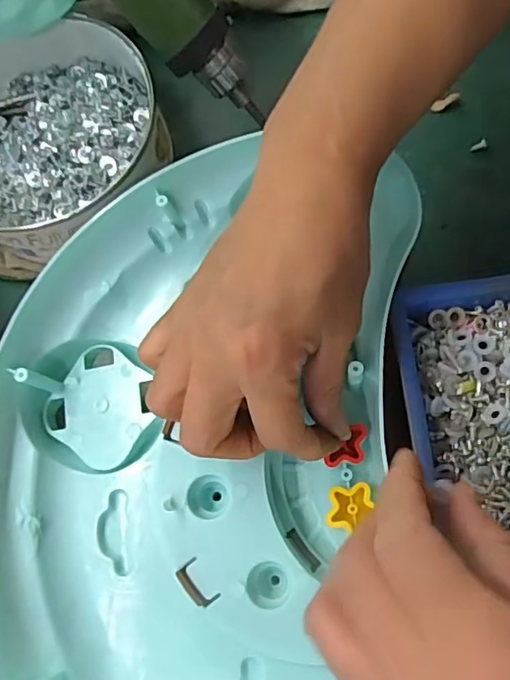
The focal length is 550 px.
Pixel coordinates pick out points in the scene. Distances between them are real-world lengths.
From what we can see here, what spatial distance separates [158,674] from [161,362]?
0.474 ft

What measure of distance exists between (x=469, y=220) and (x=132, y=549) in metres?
0.262

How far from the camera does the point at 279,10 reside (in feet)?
1.256

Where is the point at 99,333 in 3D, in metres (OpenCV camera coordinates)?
(-0.082, -0.002, 0.302)

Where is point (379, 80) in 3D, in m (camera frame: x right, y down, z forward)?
(0.047, -0.096, 0.213)

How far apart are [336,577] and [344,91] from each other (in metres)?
0.174

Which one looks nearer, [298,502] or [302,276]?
[302,276]

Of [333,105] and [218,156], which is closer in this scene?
[333,105]

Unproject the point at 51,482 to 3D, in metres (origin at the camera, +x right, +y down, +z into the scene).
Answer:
(-0.101, 0.073, 0.279)

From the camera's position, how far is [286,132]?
225 mm

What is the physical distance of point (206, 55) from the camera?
1.066ft

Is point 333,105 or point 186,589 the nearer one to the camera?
point 333,105

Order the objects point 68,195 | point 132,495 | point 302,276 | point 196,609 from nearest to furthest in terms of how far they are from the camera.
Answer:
point 302,276 < point 196,609 < point 132,495 < point 68,195

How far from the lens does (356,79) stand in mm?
210

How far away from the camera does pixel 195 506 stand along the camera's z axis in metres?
0.270

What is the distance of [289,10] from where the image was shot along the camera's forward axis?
0.382 m

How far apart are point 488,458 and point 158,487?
6.20 inches

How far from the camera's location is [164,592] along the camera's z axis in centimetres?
25.6

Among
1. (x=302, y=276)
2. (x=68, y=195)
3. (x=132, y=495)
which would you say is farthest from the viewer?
(x=68, y=195)

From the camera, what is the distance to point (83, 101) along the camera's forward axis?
13.29 inches

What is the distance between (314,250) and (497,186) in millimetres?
181

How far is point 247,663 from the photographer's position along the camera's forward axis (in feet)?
0.798

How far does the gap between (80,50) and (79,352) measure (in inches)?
7.66
